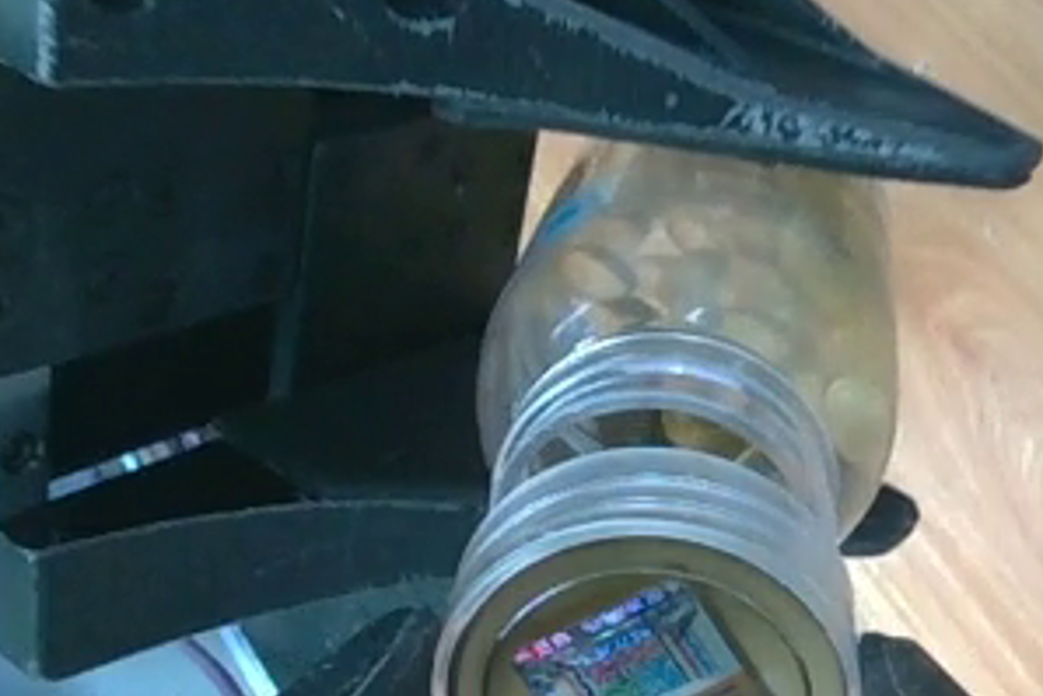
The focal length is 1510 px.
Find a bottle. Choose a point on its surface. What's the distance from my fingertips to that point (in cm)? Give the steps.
Where the fingertips would meet: pixel (649, 652), depth ≈ 14.9 cm
Bottle: pixel (687, 372), depth ≈ 15.7 cm
Forward = object depth - fingertip depth = 15.7 - 14.9 = 0.8 cm
Right of the fingertips ≈ 0.4 cm
Down from the fingertips ≈ -2.8 cm
Straight-line distance = sqrt(forward^2 + right^2 + down^2) = sqrt(0.8^2 + 0.4^2 + (-2.8)^2) = 2.9 cm
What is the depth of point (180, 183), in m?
0.182
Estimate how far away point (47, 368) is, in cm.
18.4
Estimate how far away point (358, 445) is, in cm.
20.9
